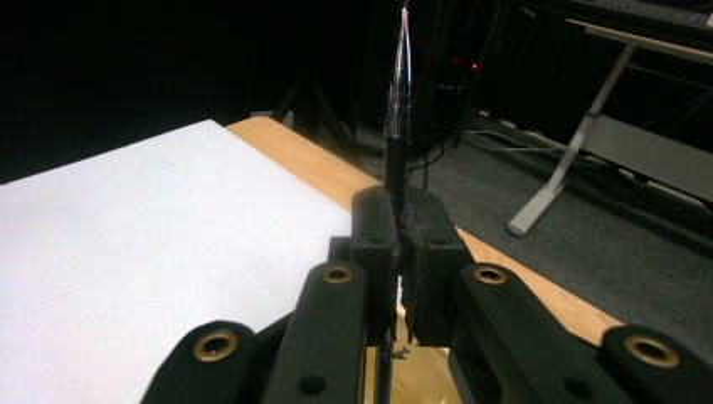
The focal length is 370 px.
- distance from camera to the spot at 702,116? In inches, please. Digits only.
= 52.8
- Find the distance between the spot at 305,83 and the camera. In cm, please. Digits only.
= 150.7
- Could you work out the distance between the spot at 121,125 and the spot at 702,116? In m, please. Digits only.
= 1.964
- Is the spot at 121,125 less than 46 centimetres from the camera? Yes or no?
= no
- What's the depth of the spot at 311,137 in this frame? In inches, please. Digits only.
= 65.9
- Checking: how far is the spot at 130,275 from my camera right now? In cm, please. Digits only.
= 32.5
